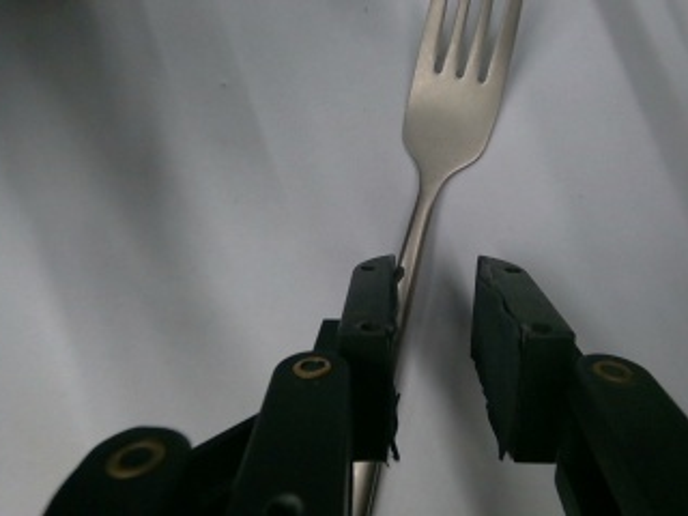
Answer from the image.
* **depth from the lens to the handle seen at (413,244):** 12.0 centimeters
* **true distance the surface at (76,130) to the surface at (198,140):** 3.7 centimeters
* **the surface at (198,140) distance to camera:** 13.4 centimeters
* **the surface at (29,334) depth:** 14.2 centimeters
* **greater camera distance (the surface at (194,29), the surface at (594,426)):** The surface at (194,29)
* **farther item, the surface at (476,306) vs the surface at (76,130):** The surface at (76,130)
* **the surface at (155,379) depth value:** 13.4 centimeters
